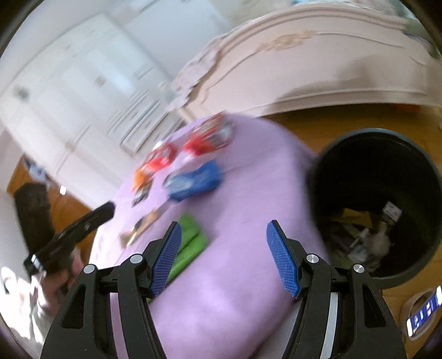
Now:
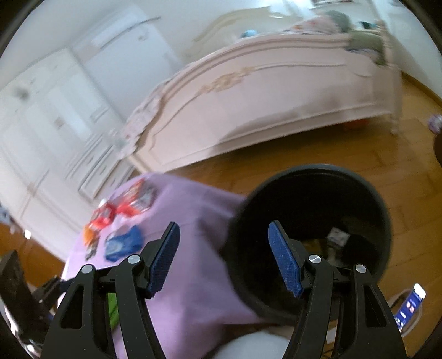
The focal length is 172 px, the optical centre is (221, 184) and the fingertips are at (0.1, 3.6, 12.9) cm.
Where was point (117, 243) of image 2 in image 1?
[186, 180]
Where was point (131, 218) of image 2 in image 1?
[201, 155]
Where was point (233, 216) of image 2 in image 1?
[309, 168]
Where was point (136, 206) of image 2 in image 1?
[212, 141]
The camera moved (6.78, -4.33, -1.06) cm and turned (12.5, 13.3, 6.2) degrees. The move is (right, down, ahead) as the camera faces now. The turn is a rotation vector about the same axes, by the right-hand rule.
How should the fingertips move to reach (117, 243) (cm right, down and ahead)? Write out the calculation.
Match in image 1: (186, 180)
Lens distortion: too large to triangulate
Estimated depth ≈ 23.3 cm
Right of the camera ≈ -17.1 cm
Down from the camera ≈ 9.8 cm
Offset = (right, down, depth) - fingertips = (-17.1, 9.8, 23.3) - (0.1, 3.6, 12.9) = (-17.2, 6.2, 10.4) cm
If I closed now, would that point be between the fingertips? no
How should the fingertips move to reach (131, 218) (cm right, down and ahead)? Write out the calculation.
Match in image 1: (201, 155)
Lens distortion: too large to triangulate
Estimated depth ≈ 29.6 cm
Right of the camera ≈ -17.5 cm
Down from the camera ≈ 6.6 cm
Offset = (right, down, depth) - fingertips = (-17.5, 6.6, 29.6) - (0.1, 3.6, 12.9) = (-17.6, 3.0, 16.7) cm
If I closed now, would that point be between the fingertips? no
